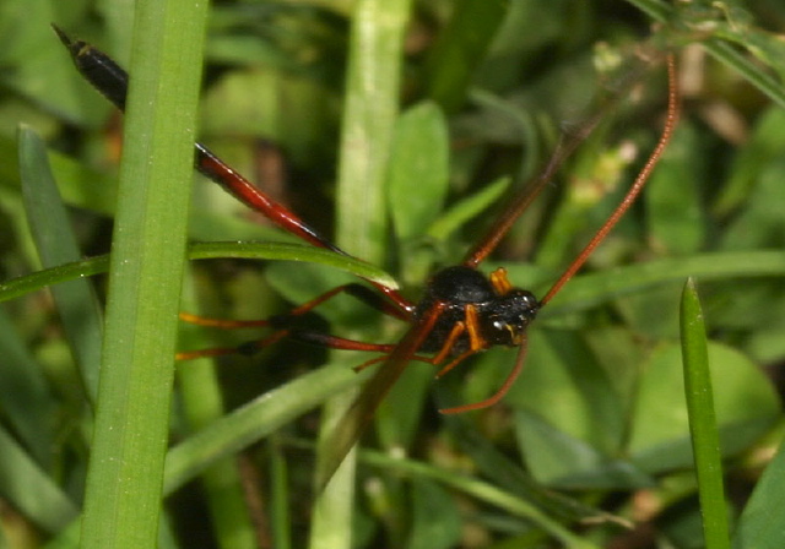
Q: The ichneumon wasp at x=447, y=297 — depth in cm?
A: 6.2cm.
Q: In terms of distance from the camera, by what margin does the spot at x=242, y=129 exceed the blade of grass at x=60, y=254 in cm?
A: 2.2cm.
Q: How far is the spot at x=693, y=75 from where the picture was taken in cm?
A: 8.2cm.
